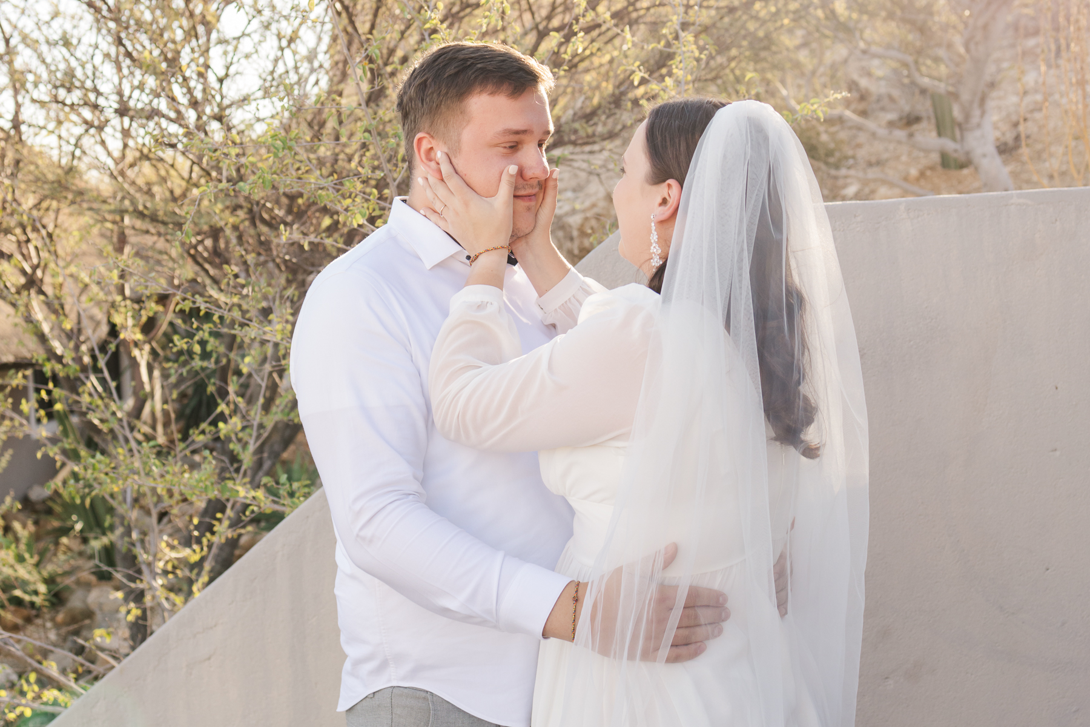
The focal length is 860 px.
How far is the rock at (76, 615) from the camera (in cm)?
690.6
